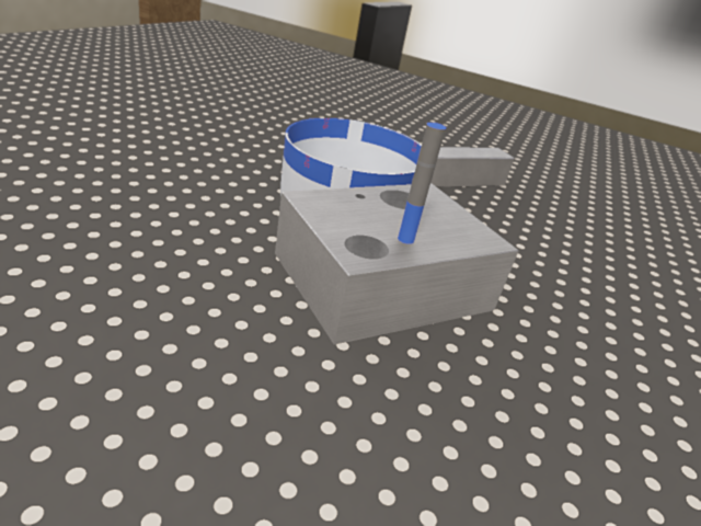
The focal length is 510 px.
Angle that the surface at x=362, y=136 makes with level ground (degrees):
89
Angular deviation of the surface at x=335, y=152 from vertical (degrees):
1
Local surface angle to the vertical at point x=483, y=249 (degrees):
88
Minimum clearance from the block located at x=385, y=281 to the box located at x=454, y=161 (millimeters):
88
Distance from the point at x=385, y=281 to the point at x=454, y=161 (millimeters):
222
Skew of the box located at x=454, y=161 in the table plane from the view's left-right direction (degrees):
24
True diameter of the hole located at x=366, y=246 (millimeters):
22
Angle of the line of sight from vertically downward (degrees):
58
